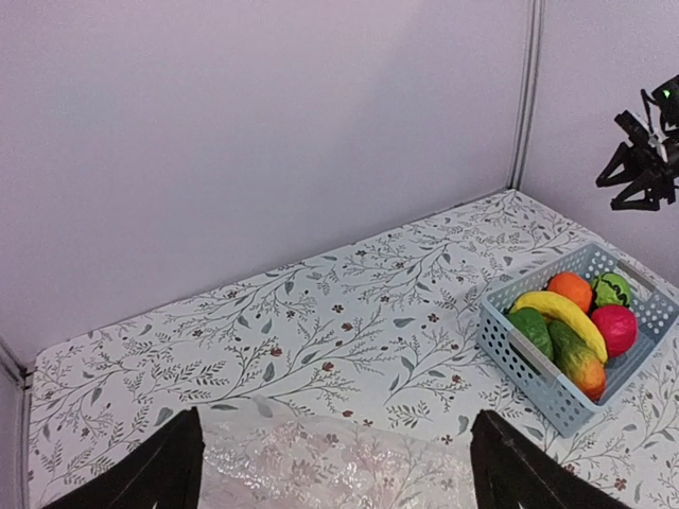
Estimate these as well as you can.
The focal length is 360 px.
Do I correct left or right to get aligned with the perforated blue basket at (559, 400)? Right, judging by the image.
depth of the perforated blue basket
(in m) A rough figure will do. Close to 0.32 metres.
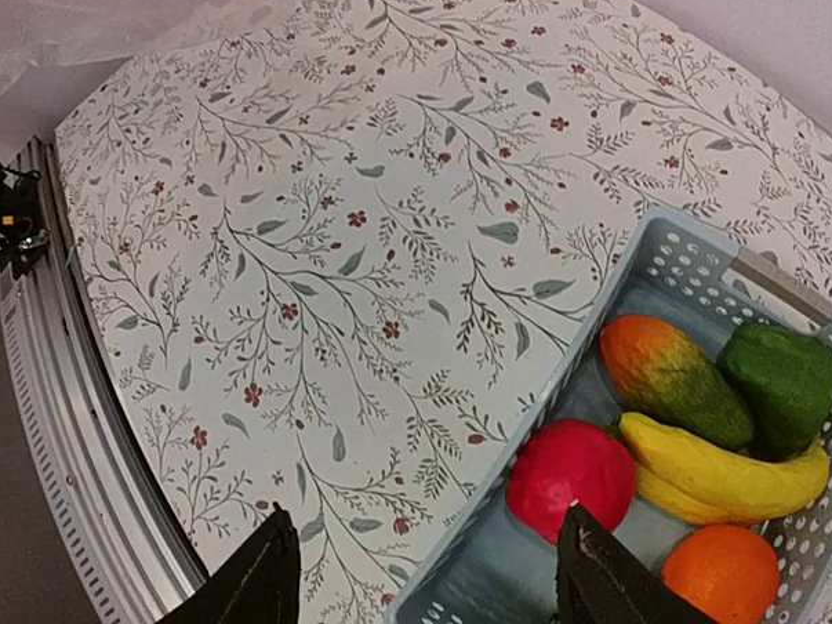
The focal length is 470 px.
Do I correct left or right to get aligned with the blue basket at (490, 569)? Right, judging by the image.
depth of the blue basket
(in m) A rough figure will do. Close to 0.27 metres.
